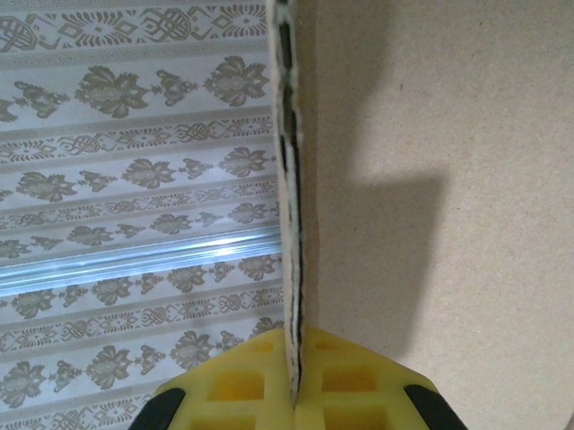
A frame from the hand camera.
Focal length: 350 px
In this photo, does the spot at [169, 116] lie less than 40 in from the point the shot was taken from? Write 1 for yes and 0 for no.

1

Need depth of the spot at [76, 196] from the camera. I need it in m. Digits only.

0.50

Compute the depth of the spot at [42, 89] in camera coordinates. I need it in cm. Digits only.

35

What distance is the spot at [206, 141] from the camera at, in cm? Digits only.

46

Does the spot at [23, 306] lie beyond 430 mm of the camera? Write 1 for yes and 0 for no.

1

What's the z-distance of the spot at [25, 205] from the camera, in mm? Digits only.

495

